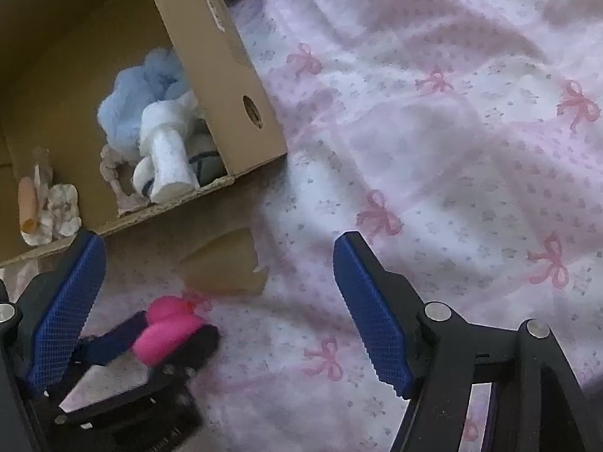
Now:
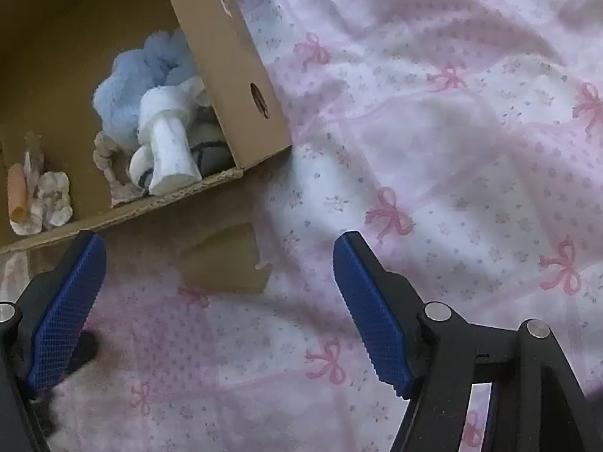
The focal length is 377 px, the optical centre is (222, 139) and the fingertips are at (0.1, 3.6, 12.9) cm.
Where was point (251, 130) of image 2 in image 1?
[243, 140]
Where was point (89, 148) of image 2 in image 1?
[96, 161]
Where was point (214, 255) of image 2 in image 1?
[214, 259]
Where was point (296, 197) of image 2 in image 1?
[290, 202]
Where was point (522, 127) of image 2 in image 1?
[504, 127]
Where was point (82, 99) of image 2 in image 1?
[87, 114]
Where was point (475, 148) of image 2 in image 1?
[459, 149]
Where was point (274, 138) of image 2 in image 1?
[268, 146]
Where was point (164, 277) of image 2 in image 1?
[169, 283]
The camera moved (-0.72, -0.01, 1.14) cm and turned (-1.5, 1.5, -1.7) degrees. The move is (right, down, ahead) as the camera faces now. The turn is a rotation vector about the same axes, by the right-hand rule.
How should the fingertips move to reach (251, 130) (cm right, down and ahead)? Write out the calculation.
Match in image 1: (243, 140)
Lens distortion: small
Corrected for the turn = (243, 140) rotated by (1.5, -1.5, 1.7) degrees = (233, 131)
Disparity in x = 233 - 251 = -18 px
Pixels from centre = 233 - 222 = 11 px
Depth = (focal length × move right - pixels from centre × move ahead) / disparity = (377 × (-0.72) - 11 × 1.14) / (-18) = (-271.44 - 12.54) / (-18) = -283.98 / (-18) = 15.8 cm
Right of the camera = (x - centre x) × depth / focal length = (251 - 222) × 15.8 / 377 = 1.2 cm
Down from the camera = (y - centre y) × depth / focal length = (130 - 139) × 15.8 / 377 = -0.4 cm
From the fingertips = (right, down, depth) - fingertips = (1.2, -0.4, 15.8) - (0.1, 3.6, 12.9) = (1.1, -4.0, 2.9) cm
Between the fingers? no
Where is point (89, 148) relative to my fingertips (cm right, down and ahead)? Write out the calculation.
Match in image 1: (96, 161)
Lens distortion: small
Corrected for the turn = (96, 161) rotated by (1.5, -1.5, 1.7) degrees = (85, 147)
Disparity in x = 85 - 89 = -4 px, too small to triangulate
Estimated depth ≈ 28.5 cm
Right of the camera ≈ -10.5 cm
Down from the camera ≈ 0.7 cm
From the fingertips = (right, down, depth) - fingertips = (-10.5, 0.7, 28.5) - (0.1, 3.6, 12.9) = (-10.6, -2.9, 15.6) cm
Between the fingers? no
